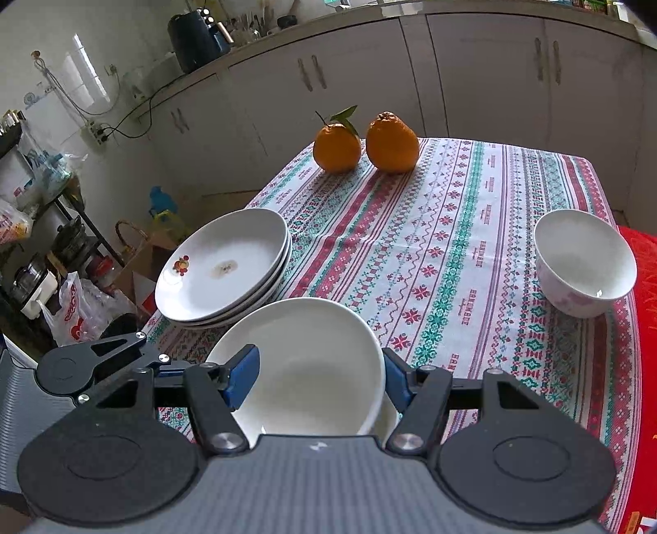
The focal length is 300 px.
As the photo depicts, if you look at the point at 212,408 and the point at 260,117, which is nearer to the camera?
the point at 212,408

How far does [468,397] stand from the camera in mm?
81

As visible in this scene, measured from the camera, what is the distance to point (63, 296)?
2.803ft

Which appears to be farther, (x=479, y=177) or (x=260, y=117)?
(x=260, y=117)

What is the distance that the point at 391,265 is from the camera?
31.9 cm

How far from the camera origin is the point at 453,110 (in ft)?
2.783

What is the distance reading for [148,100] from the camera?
1.296 meters

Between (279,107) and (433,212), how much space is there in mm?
1048

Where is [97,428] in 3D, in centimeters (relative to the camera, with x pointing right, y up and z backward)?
(-5.0, -3.3, -5.0)

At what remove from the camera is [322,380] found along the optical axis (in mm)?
161

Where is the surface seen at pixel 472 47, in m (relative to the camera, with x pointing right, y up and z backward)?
(0.476, 0.721, -0.642)

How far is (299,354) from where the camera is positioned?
17.0cm

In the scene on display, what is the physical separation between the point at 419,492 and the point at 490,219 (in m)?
0.353

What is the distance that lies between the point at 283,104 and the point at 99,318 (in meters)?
1.160

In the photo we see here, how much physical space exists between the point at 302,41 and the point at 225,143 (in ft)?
2.320

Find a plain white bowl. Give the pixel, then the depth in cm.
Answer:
(304, 361), 16.8 cm

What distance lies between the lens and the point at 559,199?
300 mm

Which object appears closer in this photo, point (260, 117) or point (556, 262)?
point (556, 262)

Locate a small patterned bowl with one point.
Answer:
[583, 262]
